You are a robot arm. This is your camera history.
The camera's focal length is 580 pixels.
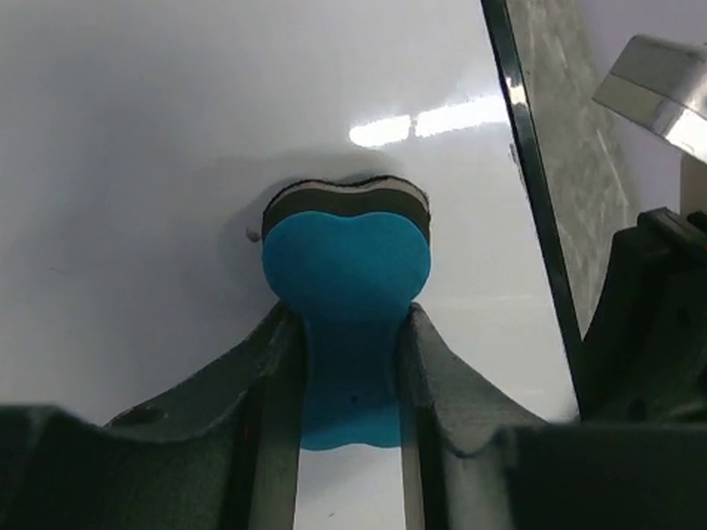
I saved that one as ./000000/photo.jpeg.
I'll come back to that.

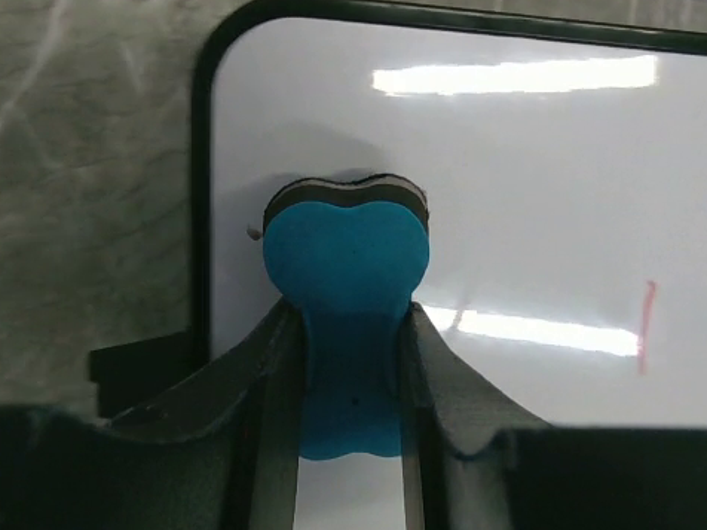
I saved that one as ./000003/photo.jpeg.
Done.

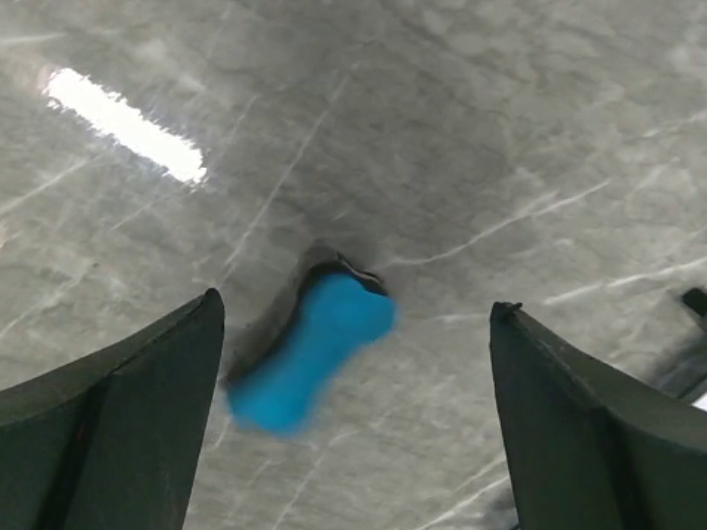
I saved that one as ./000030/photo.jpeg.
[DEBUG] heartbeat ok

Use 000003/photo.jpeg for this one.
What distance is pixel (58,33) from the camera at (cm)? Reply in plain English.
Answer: Close to 16.9 cm.
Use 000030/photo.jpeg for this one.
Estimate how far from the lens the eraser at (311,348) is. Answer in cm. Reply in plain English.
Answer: 21.6 cm from the camera.
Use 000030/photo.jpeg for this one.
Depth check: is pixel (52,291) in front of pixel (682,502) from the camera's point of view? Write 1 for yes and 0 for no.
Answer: 0
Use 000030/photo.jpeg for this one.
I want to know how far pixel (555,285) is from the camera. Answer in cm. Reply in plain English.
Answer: About 24.1 cm from the camera.
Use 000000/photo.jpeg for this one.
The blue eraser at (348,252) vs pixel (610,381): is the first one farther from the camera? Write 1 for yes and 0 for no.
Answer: 0
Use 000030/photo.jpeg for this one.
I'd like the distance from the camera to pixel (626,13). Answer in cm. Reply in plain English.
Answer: Estimated at 19.2 cm.
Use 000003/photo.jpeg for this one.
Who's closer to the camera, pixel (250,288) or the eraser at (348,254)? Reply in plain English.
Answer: The eraser at (348,254) is nearer the lens.
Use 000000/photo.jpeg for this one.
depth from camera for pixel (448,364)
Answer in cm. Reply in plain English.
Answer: 10.1 cm or so.
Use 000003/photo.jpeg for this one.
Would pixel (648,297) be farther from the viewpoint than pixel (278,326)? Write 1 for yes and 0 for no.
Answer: 1
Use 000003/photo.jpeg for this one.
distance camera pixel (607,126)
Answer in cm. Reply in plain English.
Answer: Roughly 13.0 cm.
